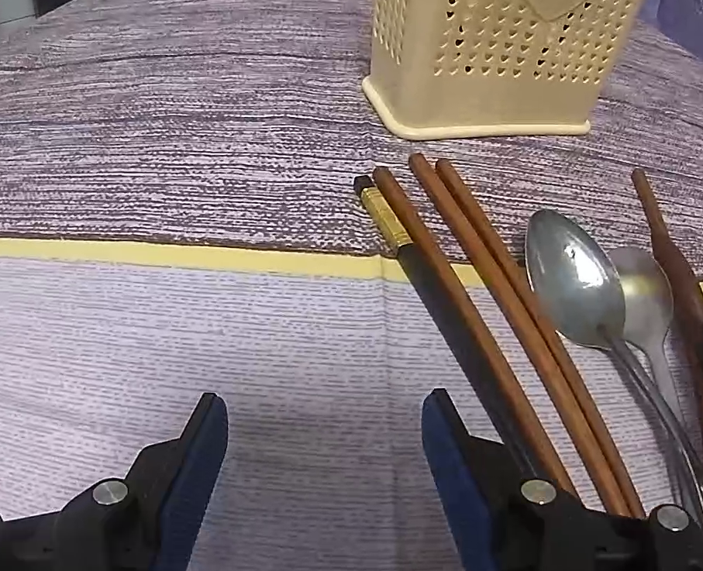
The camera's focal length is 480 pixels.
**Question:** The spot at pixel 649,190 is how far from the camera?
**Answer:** The spot at pixel 649,190 sits 22.1 cm from the camera.

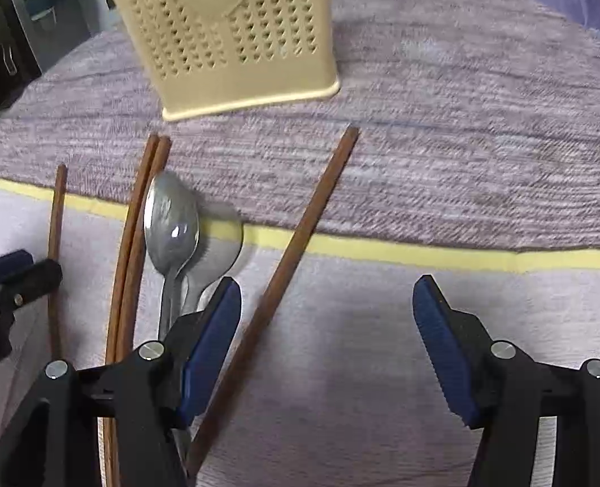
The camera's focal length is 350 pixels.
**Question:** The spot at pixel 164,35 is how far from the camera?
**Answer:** The spot at pixel 164,35 sits 17.8 cm from the camera.

